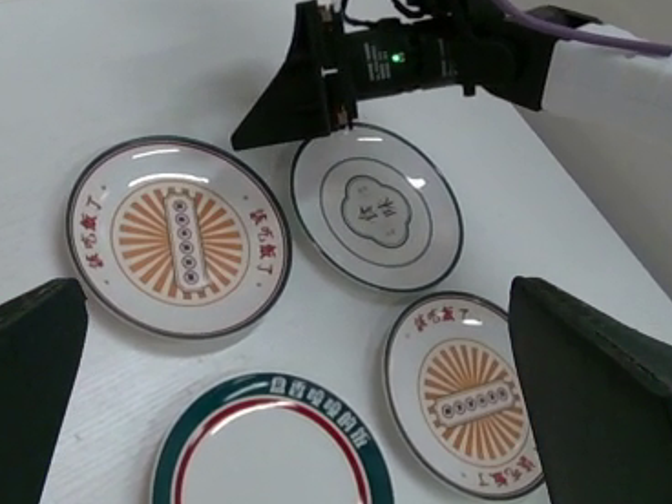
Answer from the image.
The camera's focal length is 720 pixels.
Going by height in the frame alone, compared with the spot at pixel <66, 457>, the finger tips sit higher.
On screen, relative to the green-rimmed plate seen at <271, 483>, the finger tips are higher.
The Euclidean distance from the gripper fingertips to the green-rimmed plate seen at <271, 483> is 39.1 cm.
